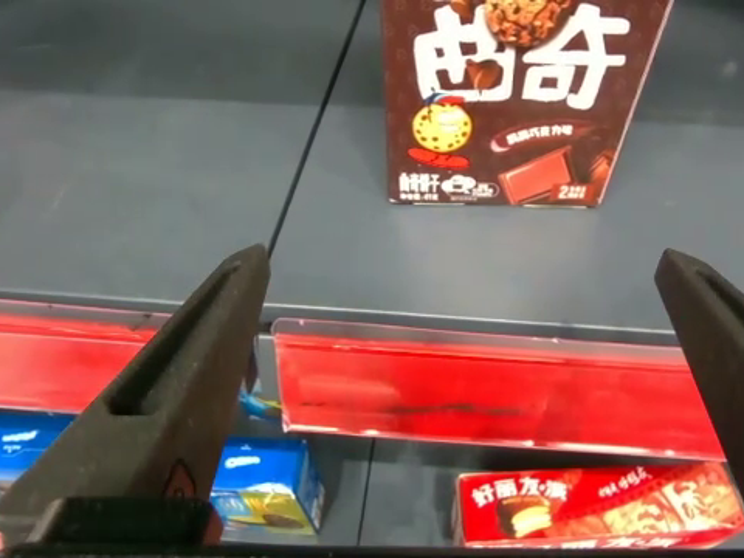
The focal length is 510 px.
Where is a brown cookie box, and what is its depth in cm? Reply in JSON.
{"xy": [518, 101], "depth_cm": 18.5}
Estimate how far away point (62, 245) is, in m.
0.21
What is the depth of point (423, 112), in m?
0.19
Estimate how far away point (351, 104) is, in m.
0.27
